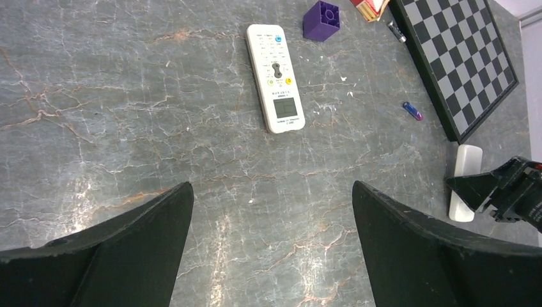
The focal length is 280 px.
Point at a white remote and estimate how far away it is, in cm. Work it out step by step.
Position in the image: (268, 47)
Endpoints: (263, 24), (287, 130)
Span in pixels = √((287 - 263)² + (130 - 24)²) = 109 px
Actual span ≈ 12.9 cm
Distance from the camera = focal length · actual span / span in pixels = 280 · 12.9 / 109 = 33.1 cm
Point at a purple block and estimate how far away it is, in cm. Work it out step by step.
Position in the image: (321, 19)
Endpoints: (303, 21), (339, 21)
Span in pixels = 339 - 303 = 36 px
Actual span ≈ 4.7 cm
Distance from the camera = focal length · actual span / span in pixels = 280 · 4.7 / 36 = 36.6 cm
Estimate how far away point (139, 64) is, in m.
0.28
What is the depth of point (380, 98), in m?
0.44
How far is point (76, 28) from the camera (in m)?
0.26
